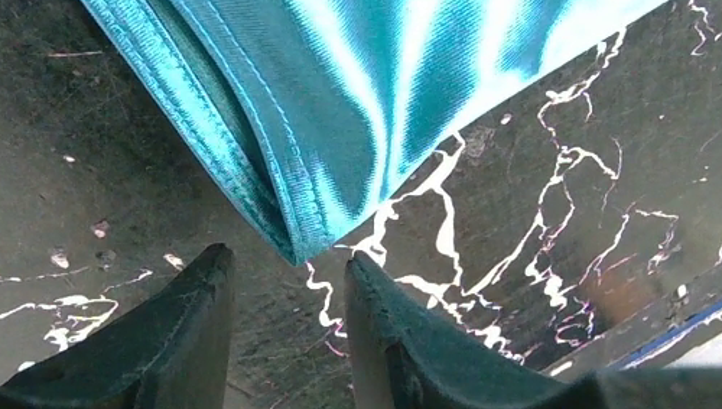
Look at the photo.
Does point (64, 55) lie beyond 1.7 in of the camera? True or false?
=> true
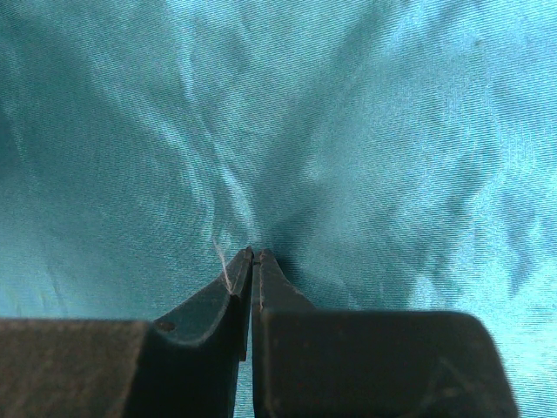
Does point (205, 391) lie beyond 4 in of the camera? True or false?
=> false
